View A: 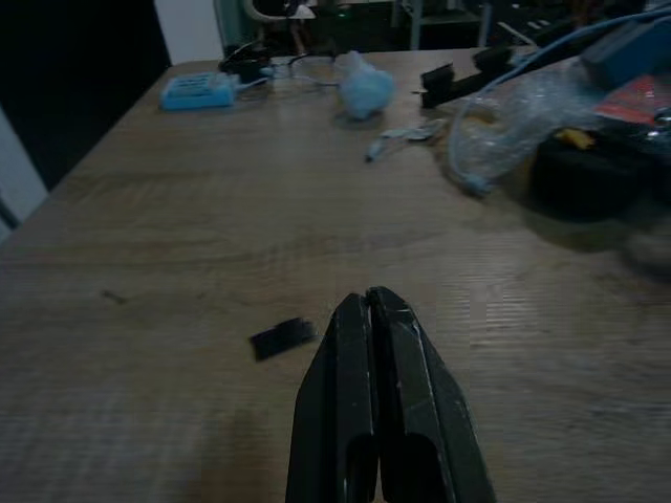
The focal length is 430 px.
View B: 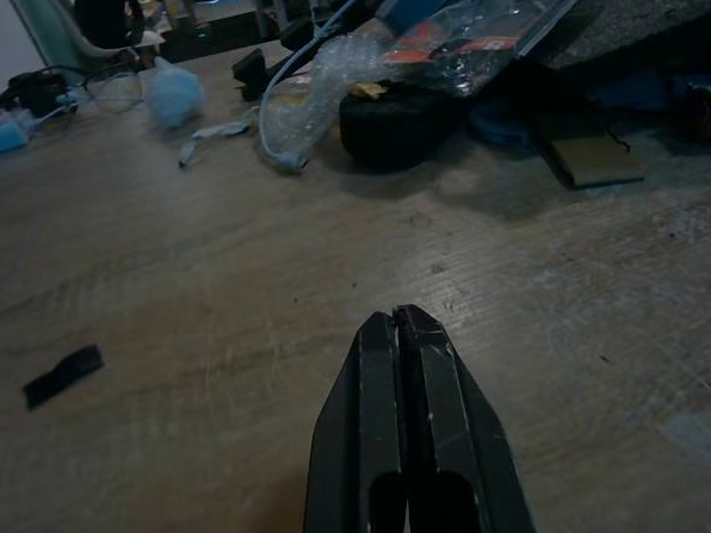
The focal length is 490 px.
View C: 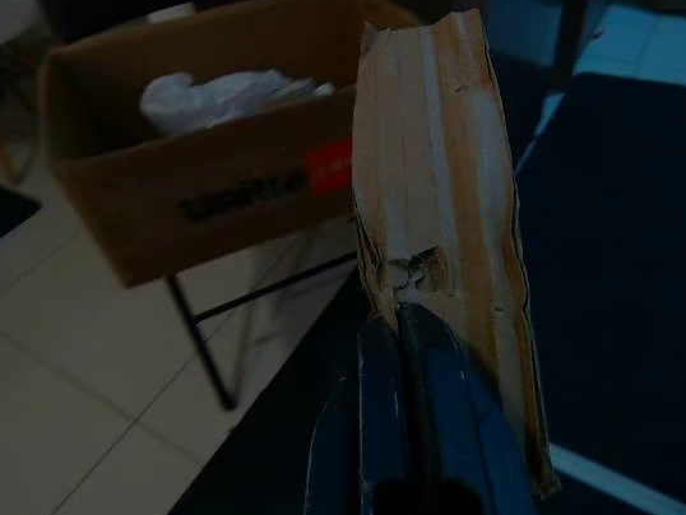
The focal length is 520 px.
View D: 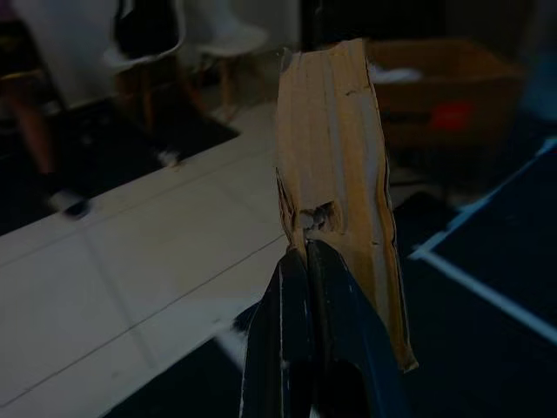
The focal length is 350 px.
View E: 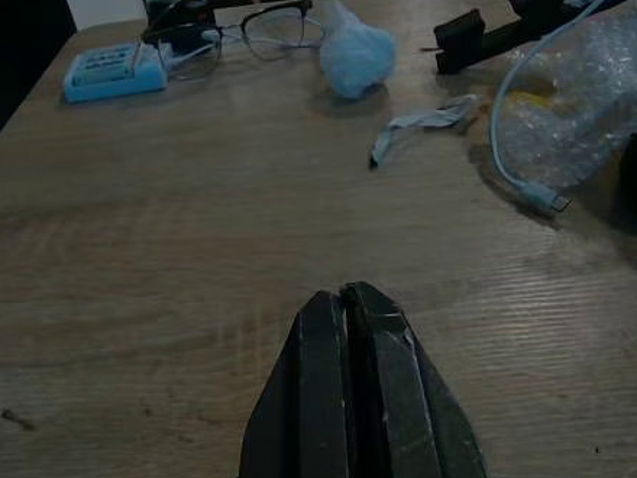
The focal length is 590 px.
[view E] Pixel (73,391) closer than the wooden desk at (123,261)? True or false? true
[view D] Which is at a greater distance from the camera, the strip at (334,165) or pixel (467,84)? Pixel (467,84) is more distant.
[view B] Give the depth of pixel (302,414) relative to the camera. It's roughly 19.1 cm from the lens.
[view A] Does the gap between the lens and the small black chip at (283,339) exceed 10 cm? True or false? true
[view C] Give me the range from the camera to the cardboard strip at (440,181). Roughly 12.4 cm from the viewpoint.
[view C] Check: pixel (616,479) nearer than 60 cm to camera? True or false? false
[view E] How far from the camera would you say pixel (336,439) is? About 7.1 cm from the camera.
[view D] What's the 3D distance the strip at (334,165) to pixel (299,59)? Straight line: 5.1 cm.
